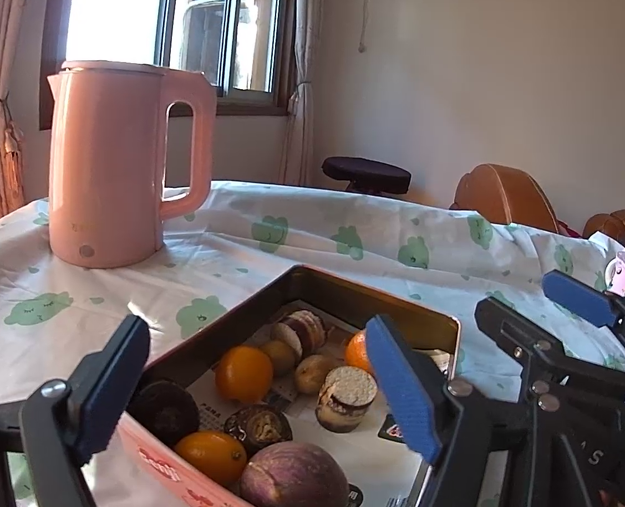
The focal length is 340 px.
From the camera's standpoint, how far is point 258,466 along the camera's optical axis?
12.2 cm

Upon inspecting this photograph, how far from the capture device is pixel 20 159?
23.06 inches

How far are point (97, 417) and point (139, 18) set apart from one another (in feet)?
4.948

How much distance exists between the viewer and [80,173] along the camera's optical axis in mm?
269

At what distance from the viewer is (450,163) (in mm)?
2331

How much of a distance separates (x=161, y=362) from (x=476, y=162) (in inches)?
101.59

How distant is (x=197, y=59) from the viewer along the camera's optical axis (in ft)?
4.730

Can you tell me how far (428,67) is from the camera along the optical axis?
213.5cm

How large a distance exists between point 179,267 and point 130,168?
11.7 centimetres

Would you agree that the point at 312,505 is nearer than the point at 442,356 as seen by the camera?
Yes

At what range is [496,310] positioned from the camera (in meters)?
0.145

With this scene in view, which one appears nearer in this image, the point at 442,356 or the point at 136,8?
the point at 442,356

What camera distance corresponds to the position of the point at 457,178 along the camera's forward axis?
92.57 inches

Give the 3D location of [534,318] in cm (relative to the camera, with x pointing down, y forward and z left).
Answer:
(8.2, 34.5, -27.4)

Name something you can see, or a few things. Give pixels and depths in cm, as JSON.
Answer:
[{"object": "pink tin box", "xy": [205, 497], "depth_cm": 11.1}, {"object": "pink kettle", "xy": [122, 162], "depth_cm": 28.9}, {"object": "purple passion fruit", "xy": [294, 484], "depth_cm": 11.3}]

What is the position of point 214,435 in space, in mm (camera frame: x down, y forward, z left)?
(87, 139, 43)

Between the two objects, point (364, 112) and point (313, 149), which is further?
point (313, 149)
